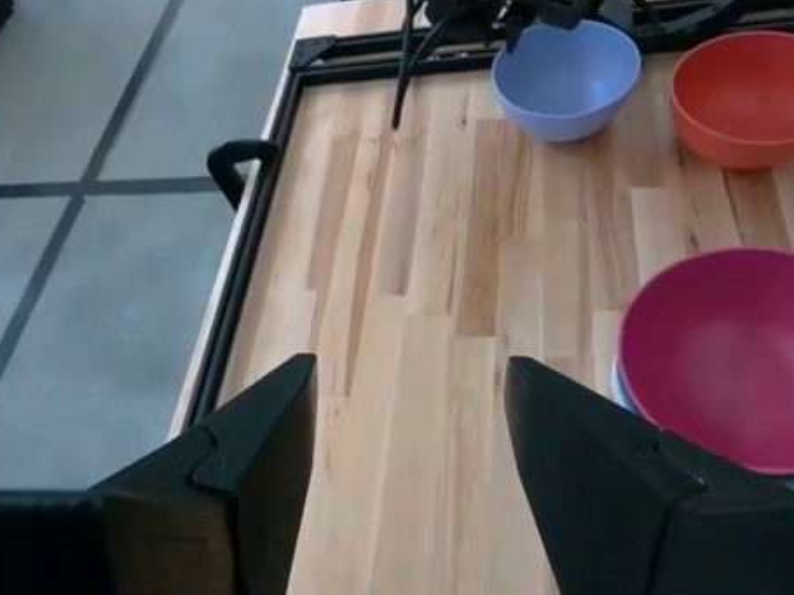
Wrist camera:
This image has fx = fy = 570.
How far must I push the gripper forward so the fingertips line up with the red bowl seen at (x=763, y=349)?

26.4 cm

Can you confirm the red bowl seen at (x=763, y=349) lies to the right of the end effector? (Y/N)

Y

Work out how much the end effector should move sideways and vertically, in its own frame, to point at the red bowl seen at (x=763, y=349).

26.9 cm right, then 12.3 cm down

